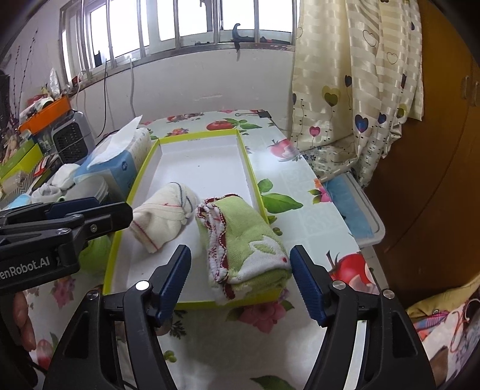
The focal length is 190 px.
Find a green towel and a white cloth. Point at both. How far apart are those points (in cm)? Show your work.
Green towel: at (249, 263), depth ≈ 10.8 cm
White cloth: at (157, 222), depth ≈ 15.8 cm
Offset across the image ≈ 8.3 cm
Depth offset = 15.8 − 10.8 = 5.0 cm
Straight-line distance = √(offset across the image² + depth offset²) = √(8.3² + 5.0²) = 9.7 cm
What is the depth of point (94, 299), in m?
0.055
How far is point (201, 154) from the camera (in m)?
0.311
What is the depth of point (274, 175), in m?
0.266
